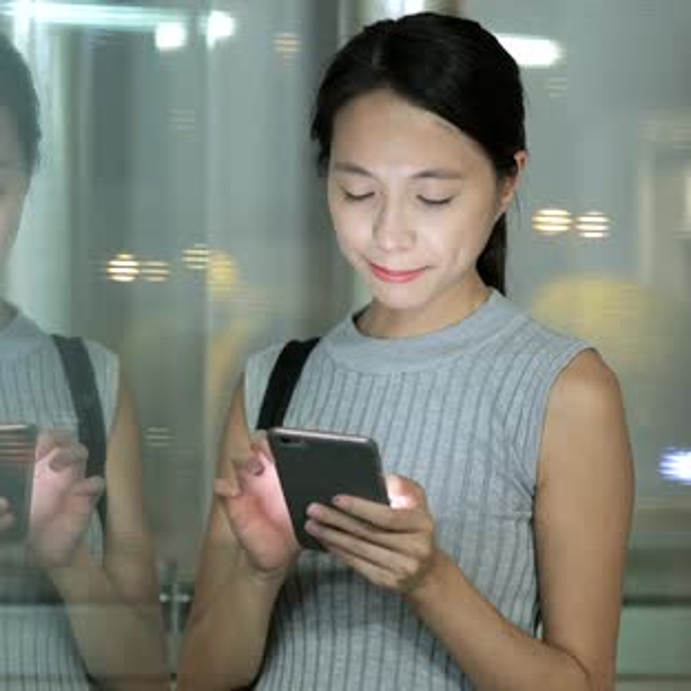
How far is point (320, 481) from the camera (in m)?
2.09
